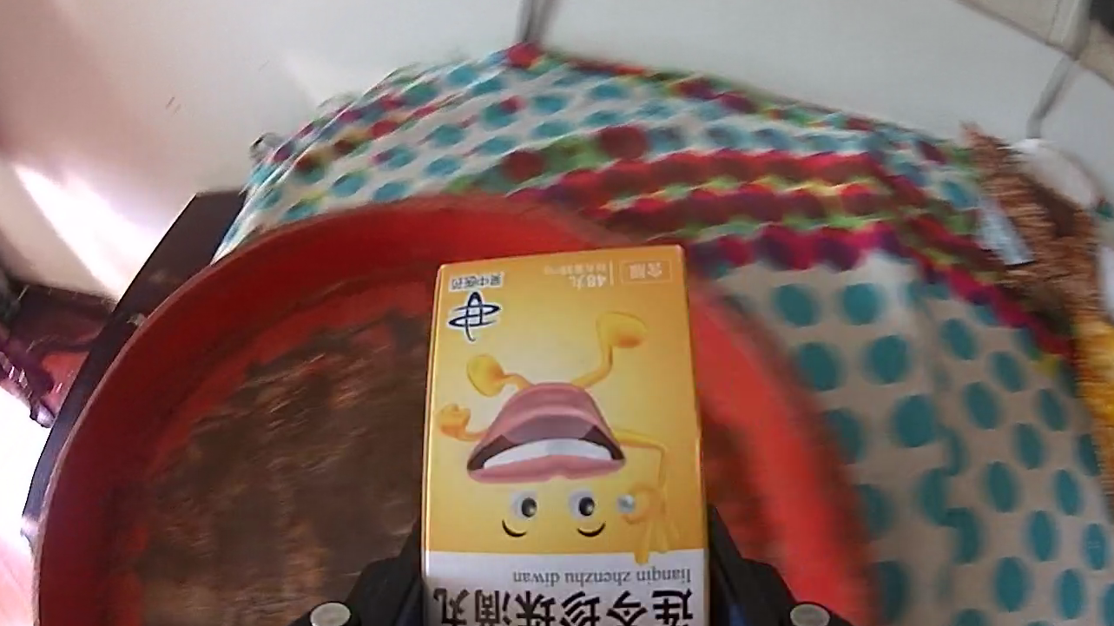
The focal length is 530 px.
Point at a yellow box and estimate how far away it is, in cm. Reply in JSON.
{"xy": [566, 529], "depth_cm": 8.8}
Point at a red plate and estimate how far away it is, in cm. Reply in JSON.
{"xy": [242, 458], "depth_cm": 19.9}
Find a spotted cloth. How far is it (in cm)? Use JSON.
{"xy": [827, 223], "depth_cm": 25.6}
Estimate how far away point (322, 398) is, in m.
0.213
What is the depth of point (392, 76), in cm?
36.8
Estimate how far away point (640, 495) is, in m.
0.088
